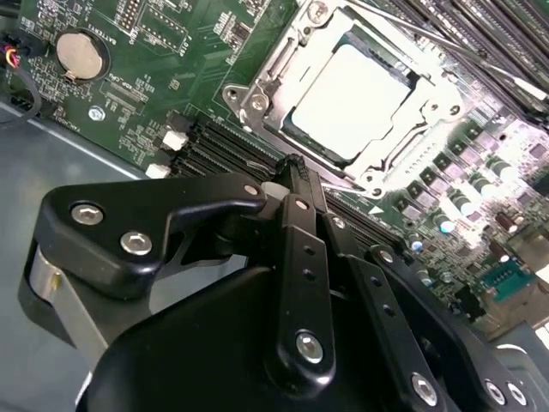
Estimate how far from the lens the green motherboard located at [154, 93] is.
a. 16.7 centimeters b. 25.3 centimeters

a. 16.7 centimeters

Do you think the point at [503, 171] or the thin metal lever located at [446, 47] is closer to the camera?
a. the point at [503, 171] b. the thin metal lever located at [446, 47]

b. the thin metal lever located at [446, 47]

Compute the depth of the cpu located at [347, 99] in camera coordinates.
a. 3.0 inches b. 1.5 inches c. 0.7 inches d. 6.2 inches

d. 6.2 inches

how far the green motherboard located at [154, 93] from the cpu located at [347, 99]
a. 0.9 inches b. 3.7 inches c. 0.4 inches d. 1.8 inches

b. 3.7 inches

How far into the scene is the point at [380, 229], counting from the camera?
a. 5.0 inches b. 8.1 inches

b. 8.1 inches

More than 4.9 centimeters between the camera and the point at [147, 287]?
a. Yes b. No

a. Yes

